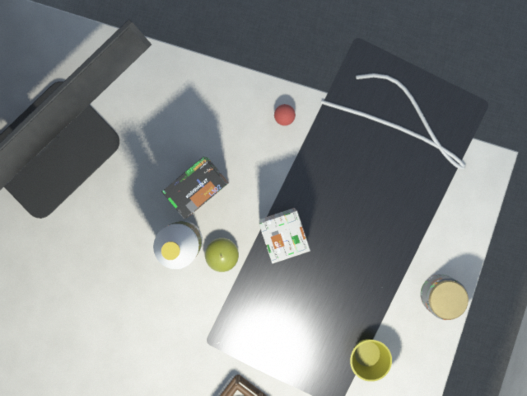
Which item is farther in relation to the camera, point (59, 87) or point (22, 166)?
point (22, 166)

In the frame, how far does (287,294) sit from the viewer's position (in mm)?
2352

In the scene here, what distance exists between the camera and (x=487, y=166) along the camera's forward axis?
2347 mm

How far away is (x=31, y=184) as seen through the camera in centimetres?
233.8

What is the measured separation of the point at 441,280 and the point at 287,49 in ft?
2.941

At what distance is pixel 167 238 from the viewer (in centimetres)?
212.0

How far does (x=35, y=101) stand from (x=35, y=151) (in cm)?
18.5

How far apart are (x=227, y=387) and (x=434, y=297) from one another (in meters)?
0.422

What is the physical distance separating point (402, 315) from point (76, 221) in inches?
24.83

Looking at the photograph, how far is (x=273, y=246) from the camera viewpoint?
2.172m

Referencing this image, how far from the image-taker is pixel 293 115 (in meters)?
2.314

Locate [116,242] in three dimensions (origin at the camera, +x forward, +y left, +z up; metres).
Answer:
(2.350, 0.273, -0.082)

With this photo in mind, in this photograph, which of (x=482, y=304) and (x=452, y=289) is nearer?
(x=452, y=289)

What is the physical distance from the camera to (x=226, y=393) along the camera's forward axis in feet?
7.391

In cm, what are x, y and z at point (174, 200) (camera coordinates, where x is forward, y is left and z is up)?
(216.6, 15.3, -0.5)

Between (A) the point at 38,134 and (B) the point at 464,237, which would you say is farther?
(B) the point at 464,237

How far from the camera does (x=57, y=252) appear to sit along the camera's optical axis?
2.351 metres
